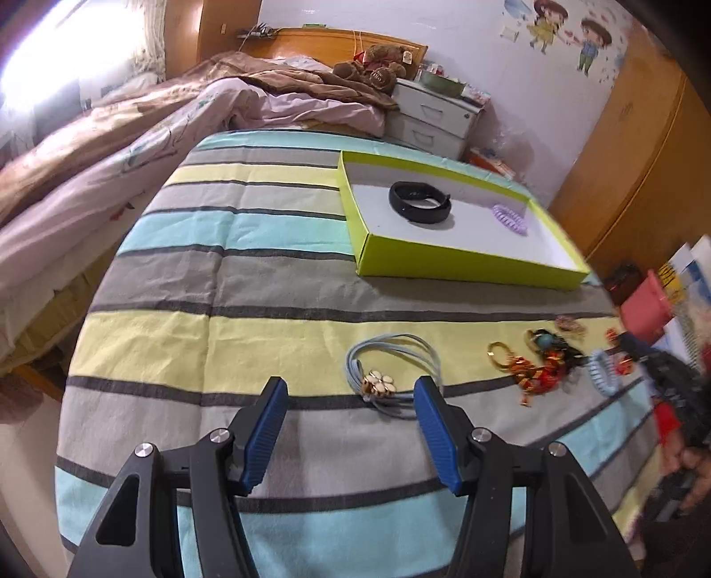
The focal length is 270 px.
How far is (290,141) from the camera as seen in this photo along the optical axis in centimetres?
30.9

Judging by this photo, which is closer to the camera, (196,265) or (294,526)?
(294,526)

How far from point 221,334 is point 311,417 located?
0.066 metres

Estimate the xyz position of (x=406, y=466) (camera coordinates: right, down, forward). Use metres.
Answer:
(0.027, 0.077, 0.118)

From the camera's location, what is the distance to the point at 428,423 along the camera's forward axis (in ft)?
0.316

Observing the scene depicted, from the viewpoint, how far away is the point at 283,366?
0.137 m

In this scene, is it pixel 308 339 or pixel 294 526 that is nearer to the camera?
pixel 294 526

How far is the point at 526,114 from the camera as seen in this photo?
3.262ft

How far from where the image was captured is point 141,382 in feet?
0.347

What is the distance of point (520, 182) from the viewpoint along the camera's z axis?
4.198ft

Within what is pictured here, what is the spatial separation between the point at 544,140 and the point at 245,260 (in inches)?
68.19

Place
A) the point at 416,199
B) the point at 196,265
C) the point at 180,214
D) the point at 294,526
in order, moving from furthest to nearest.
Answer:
the point at 416,199
the point at 180,214
the point at 196,265
the point at 294,526

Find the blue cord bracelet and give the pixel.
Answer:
(393, 369)

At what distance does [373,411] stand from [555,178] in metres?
1.790

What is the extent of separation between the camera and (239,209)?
203 mm

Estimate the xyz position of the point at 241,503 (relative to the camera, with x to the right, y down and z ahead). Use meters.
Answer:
(-0.049, 0.084, 0.091)

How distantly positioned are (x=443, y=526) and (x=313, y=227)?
0.218 metres

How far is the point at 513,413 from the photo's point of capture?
0.483ft
